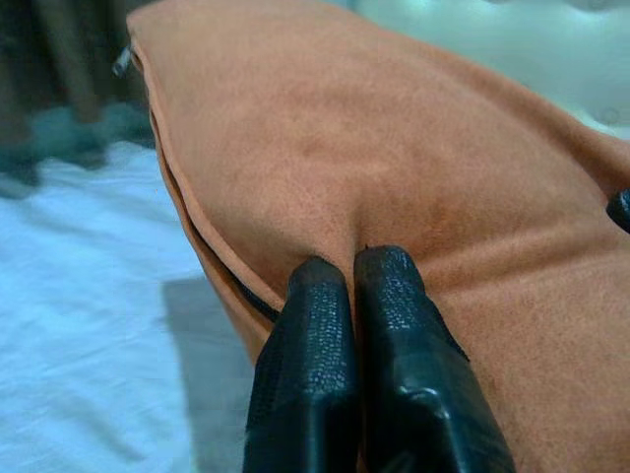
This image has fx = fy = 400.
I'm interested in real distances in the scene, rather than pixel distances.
pixel (398,153)–pixel (212,267) distance: 70 millimetres
closer one (pixel (244,23), pixel (246,102)): Pixel (246,102)
depth of pixel (11,233): 580 millimetres
